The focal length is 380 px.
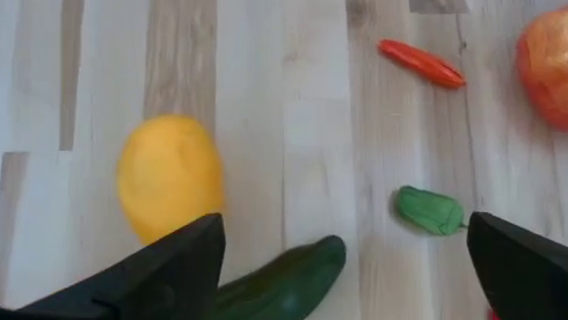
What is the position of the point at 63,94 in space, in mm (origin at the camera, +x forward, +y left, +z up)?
(254, 142, 42)

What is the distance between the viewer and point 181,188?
0.620 ft

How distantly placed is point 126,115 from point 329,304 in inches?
6.82

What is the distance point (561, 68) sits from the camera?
191 mm

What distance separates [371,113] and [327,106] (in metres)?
0.03

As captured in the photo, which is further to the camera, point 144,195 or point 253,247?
point 253,247

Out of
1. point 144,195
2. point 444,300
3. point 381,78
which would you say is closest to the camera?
point 144,195

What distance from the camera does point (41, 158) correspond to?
0.25 m

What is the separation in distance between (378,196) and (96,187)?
17.5 centimetres

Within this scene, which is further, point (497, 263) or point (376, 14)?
point (376, 14)

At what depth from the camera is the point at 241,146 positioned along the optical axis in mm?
242

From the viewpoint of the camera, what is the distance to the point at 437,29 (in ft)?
0.82

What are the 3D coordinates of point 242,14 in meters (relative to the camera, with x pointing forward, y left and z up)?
(0.259, 0.027, 0.098)

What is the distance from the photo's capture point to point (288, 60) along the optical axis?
0.824 ft

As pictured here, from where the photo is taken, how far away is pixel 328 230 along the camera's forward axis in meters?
0.23

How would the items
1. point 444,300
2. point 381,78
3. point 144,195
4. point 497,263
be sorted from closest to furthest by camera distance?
point 497,263 < point 144,195 < point 444,300 < point 381,78

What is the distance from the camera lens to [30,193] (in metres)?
0.24

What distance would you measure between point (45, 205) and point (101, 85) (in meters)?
0.08

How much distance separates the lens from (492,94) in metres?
0.24

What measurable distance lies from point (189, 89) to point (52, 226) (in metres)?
0.12

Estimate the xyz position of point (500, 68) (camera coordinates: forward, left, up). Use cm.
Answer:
(24.2, -14.4, 6.1)

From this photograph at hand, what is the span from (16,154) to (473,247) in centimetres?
26.6

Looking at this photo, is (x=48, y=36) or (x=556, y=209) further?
(x=48, y=36)
